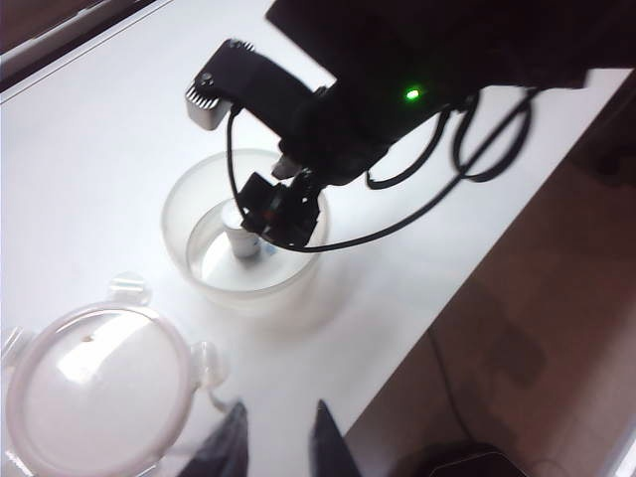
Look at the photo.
> Find the distance between the spot at (142, 258) and the spot at (392, 452). I need it in centimetres.
approx. 84 cm
> Find the distance between the spot at (417, 95) and the spot at (54, 157). I need it in centimetres.
approx. 46 cm
> Find the distance between the spot at (541, 389) and the spot at (471, 252). I need it in centimetres.
approx. 84 cm
> nearer the camera? the spot at (365, 377) or the spot at (541, 389)
the spot at (365, 377)
> I need to know if the spot at (392, 452) is closer than 50 cm to the camera.
no
> Going by depth from the camera, is the spot at (417, 95) the nearer one relative to the spot at (54, 157)?
yes
